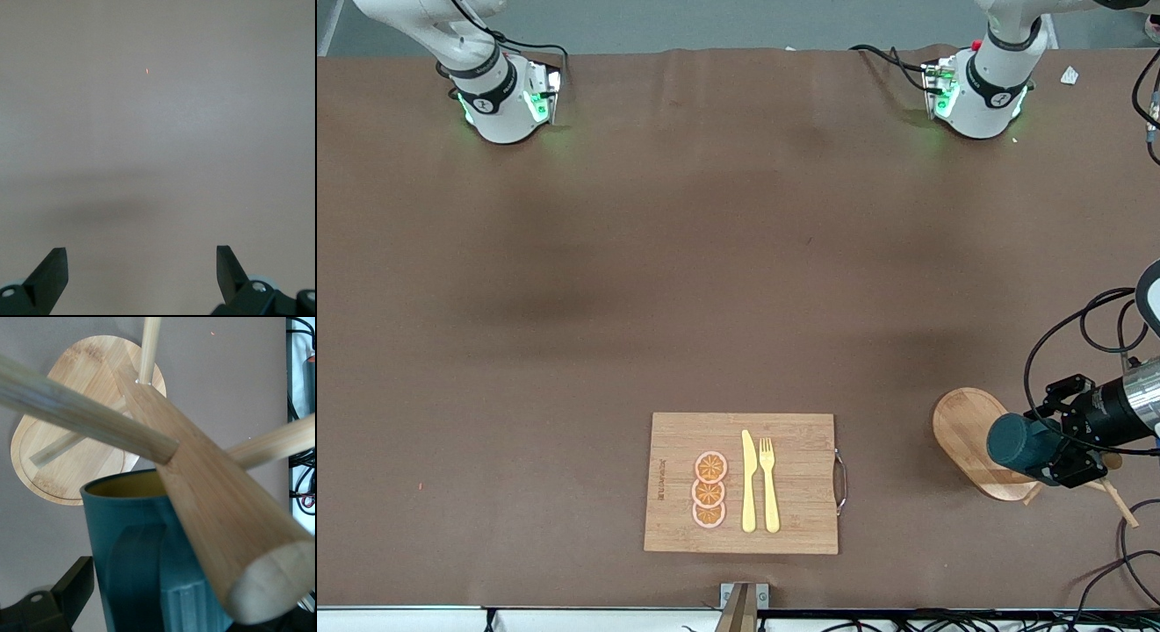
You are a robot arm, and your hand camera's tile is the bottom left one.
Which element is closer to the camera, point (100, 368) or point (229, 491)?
point (229, 491)

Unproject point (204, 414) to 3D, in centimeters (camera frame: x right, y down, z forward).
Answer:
(6.4, -8.1, 34.2)

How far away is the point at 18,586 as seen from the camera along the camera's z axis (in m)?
0.410

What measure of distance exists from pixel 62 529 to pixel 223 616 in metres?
0.317

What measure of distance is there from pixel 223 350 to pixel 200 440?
10.39 inches

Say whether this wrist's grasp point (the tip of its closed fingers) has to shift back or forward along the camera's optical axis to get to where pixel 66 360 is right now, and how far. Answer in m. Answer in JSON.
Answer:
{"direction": "forward", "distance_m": 0.105}

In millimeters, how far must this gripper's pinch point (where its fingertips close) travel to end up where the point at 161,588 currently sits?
73

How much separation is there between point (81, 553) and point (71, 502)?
4.09 inches

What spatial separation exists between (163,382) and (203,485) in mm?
259

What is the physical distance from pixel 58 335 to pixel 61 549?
28.7cm

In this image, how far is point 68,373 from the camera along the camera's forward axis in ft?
0.903

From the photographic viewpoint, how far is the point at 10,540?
369mm

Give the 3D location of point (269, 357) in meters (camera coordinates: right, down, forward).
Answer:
(0.146, -0.154, 0.321)

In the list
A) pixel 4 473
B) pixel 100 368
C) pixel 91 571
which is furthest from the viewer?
pixel 4 473

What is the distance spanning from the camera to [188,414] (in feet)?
1.104

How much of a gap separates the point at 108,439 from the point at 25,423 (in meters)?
0.254

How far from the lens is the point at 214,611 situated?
0.105 m

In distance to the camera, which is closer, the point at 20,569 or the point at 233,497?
the point at 233,497

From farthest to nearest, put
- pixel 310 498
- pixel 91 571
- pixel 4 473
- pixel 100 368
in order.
pixel 310 498 → pixel 4 473 → pixel 100 368 → pixel 91 571

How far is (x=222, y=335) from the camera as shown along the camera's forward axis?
298mm

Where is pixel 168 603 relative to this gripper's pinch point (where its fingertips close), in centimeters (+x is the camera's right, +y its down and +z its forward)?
(0.0, -1.5, -6.9)

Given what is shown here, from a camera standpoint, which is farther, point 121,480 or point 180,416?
point 121,480

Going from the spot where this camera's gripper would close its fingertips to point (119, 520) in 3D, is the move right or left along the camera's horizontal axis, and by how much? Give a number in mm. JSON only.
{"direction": "left", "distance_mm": 19}

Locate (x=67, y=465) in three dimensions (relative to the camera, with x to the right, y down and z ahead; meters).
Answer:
(-0.110, -0.011, 0.324)

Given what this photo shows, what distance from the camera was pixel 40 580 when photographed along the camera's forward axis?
416 millimetres

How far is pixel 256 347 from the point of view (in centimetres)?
31.3

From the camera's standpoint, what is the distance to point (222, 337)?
29.9 cm
